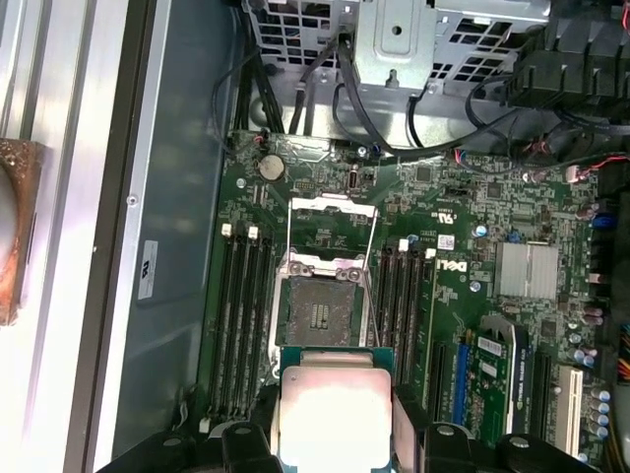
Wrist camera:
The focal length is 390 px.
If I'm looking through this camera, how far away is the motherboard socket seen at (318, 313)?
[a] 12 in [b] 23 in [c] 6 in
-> a
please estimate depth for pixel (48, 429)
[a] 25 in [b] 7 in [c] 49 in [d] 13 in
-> d
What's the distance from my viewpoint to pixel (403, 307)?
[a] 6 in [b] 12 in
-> b
